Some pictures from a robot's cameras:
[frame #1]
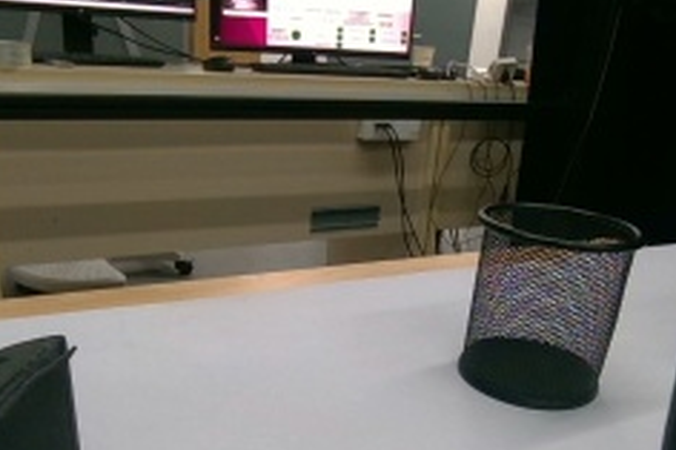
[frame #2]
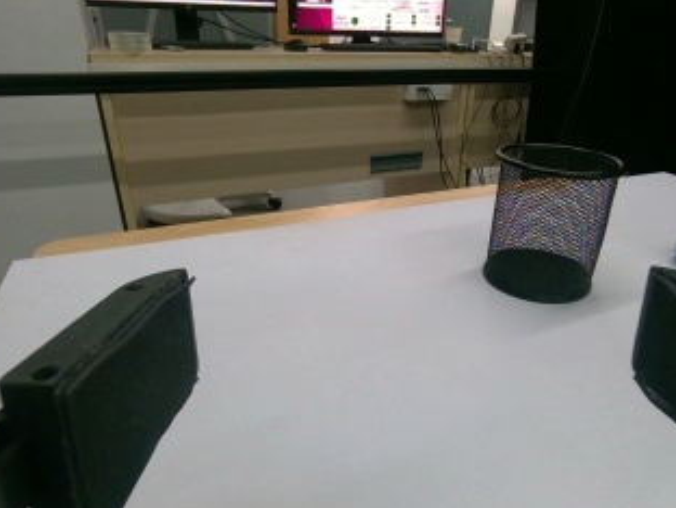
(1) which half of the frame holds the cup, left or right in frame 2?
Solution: Right.
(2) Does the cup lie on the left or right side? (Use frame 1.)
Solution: Right.
